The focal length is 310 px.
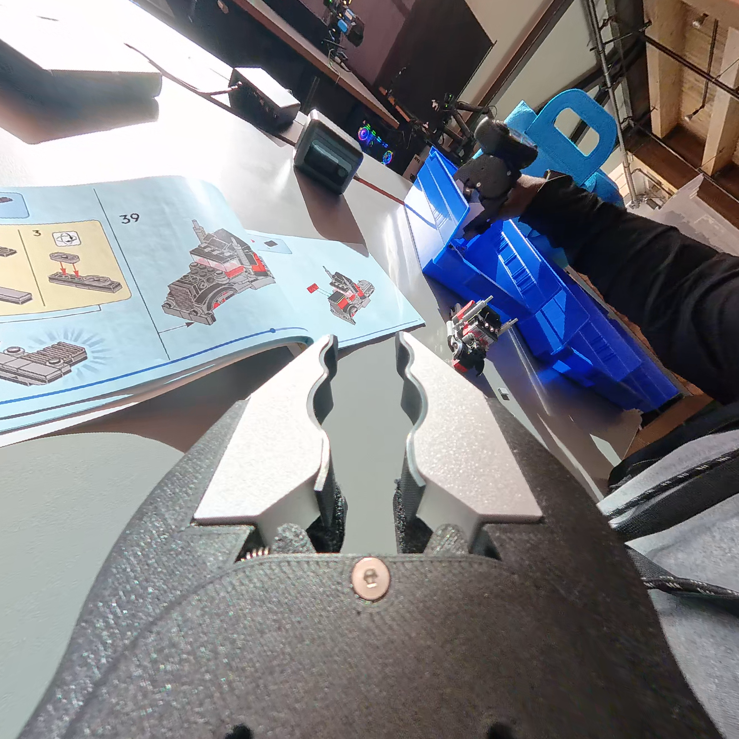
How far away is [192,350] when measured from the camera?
149 millimetres

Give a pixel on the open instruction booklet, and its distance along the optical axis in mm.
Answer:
[160,280], 159 mm

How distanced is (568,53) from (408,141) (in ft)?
10.982

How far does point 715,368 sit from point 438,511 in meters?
0.494

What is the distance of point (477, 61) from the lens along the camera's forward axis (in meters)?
3.734

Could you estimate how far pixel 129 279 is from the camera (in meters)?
0.154

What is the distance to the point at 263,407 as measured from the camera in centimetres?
9.1

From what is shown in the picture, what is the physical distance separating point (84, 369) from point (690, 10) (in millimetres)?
6901

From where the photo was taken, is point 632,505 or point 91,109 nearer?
point 91,109

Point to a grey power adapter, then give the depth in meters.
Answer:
[328, 160], 0.393 meters

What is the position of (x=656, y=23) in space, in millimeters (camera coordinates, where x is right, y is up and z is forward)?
(3583, 4329, 3876)

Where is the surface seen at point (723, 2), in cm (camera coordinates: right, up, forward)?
(288.4, 298.4, 252.4)

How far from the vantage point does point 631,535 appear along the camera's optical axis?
259mm

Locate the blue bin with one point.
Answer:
(520,288)

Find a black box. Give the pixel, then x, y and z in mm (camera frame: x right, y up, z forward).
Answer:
(264, 100), at (-140, 358, 413)

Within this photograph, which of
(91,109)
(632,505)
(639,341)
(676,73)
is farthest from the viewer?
(676,73)

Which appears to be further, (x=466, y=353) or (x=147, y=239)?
(x=466, y=353)

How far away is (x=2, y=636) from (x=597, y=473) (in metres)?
0.523

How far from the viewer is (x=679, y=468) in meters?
0.259

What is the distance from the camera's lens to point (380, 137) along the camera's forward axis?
3.145m

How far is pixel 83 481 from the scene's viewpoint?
11.3 centimetres
